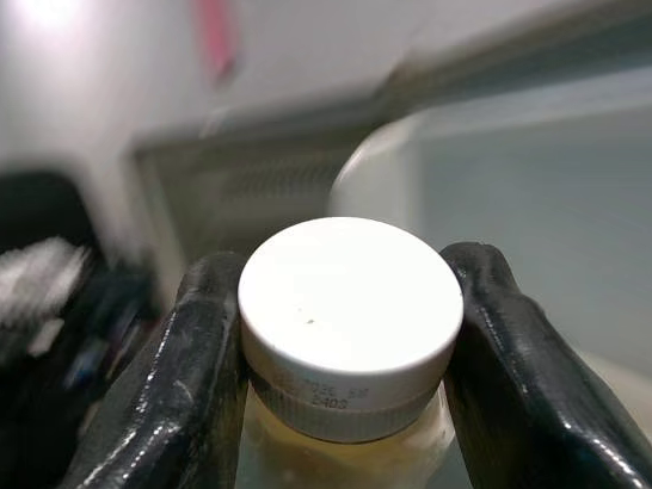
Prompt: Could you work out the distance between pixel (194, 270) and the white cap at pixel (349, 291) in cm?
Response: The straight-line distance between pixel (194, 270) and the white cap at pixel (349, 291) is 3.0 cm.

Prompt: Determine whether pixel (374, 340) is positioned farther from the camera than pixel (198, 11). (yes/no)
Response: no

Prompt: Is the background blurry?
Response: Yes, it's blurry.

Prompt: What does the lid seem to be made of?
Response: White plastic

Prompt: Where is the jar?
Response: The jar is between the two black gripper fingers.

